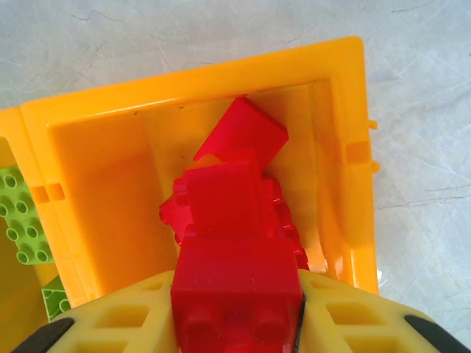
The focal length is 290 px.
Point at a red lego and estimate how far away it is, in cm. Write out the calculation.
Position in the image: (236, 292)
Edges: (171, 294), (302, 294)
Apparent size = 302 − 171 = 131 px
Actual size ≈ 3.1 cm
Distance from the camera = focal length × actual size ÷ apparent size = 290 × 3.1 ÷ 131 = 6.9 cm
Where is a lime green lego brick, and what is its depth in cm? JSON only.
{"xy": [25, 231], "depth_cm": 17.1}
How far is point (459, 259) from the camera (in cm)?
17.4
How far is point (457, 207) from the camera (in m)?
0.166
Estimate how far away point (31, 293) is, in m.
0.220
